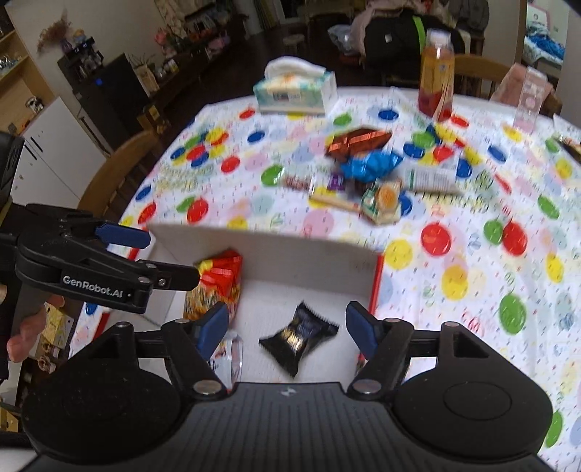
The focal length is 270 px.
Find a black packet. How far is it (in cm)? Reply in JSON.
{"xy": [298, 336], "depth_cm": 27.9}
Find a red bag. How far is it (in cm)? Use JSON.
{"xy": [218, 283], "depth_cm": 29.4}
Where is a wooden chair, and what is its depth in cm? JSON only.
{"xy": [120, 171], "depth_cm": 64.8}
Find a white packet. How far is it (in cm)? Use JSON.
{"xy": [229, 358], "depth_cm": 27.3}
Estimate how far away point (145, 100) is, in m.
1.982
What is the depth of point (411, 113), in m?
0.454
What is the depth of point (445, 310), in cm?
27.1
